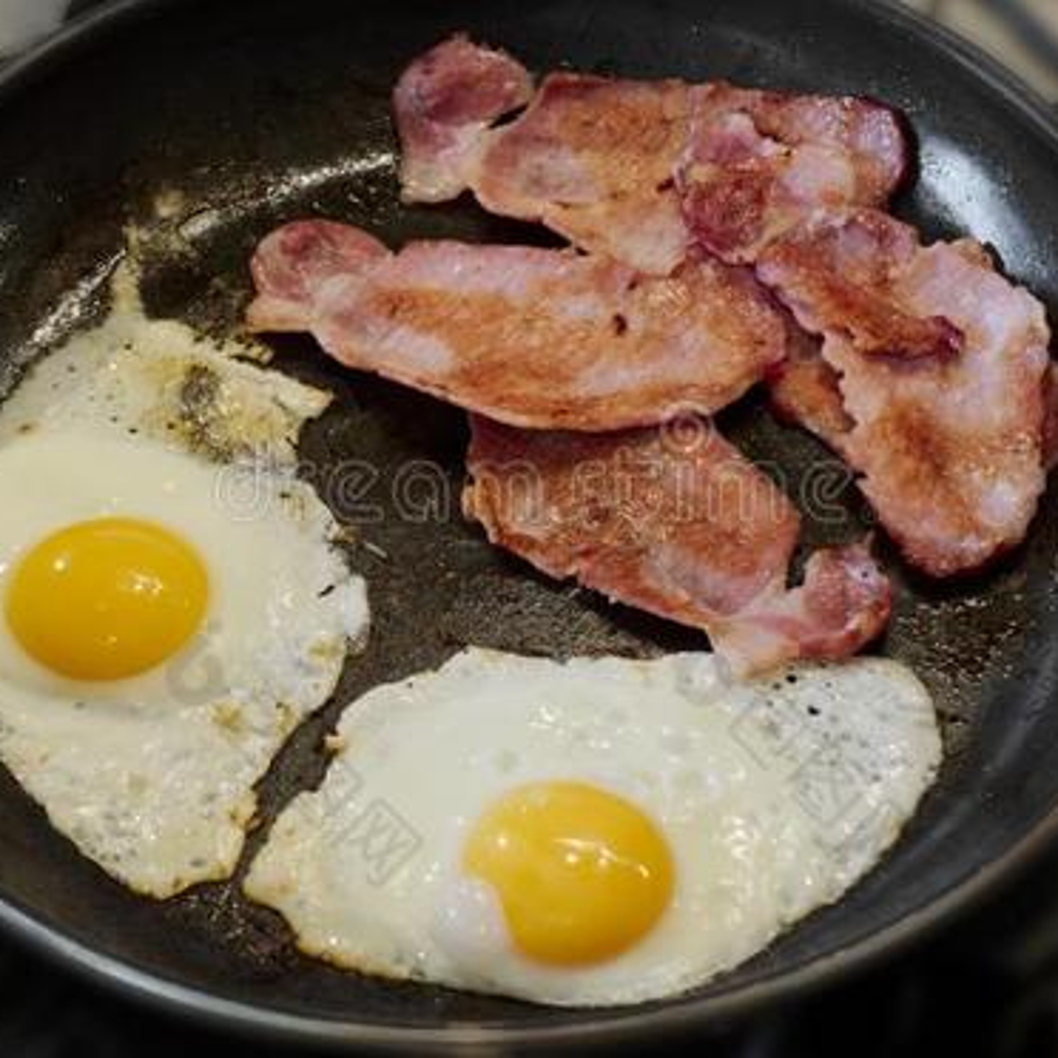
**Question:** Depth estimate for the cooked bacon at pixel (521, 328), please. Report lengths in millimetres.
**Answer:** 527 millimetres.

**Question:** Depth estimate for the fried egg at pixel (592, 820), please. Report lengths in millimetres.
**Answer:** 463 millimetres.

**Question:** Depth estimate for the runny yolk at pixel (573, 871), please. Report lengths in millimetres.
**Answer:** 457 millimetres.

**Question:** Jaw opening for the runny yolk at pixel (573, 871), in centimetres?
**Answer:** 3.6 centimetres.

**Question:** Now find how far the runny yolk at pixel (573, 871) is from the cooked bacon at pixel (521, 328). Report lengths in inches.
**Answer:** 4.8 inches.

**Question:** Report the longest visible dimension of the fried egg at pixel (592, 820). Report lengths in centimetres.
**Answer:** 12.6 centimetres.

